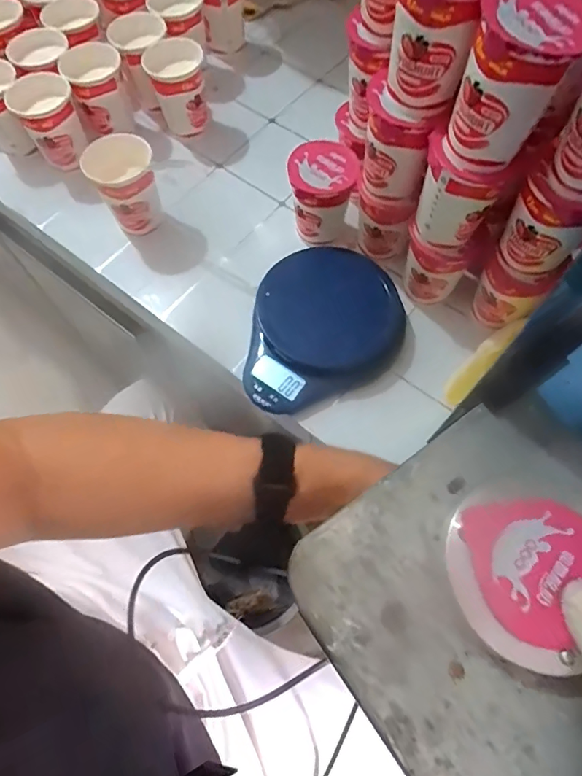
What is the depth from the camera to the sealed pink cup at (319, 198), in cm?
50.2
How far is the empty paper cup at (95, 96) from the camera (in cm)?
58.0
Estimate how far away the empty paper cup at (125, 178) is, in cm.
51.7
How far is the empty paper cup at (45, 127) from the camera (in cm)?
55.7
